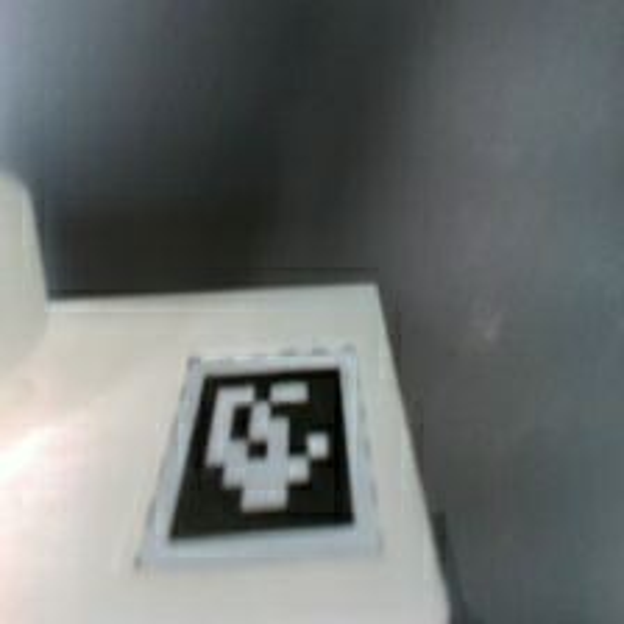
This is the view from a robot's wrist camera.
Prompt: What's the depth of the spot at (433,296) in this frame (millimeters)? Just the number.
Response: 128

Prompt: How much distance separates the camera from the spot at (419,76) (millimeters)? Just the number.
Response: 112

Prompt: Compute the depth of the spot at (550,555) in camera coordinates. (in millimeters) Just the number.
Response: 158

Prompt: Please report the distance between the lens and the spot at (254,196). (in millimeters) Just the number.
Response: 115

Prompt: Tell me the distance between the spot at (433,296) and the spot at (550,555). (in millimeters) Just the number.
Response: 78

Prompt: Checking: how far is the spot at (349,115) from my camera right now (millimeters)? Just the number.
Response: 113

